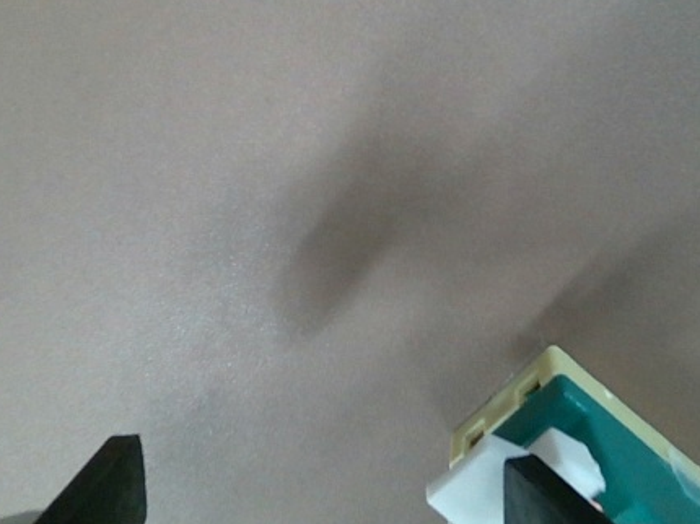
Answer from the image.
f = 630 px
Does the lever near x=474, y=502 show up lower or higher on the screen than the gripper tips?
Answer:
lower
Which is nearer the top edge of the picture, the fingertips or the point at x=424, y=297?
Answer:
the point at x=424, y=297
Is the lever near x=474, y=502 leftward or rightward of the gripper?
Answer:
right
